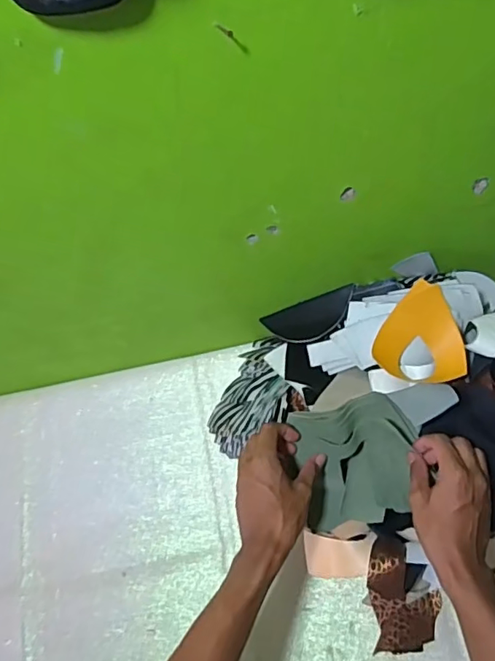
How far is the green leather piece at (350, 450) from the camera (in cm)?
61.0
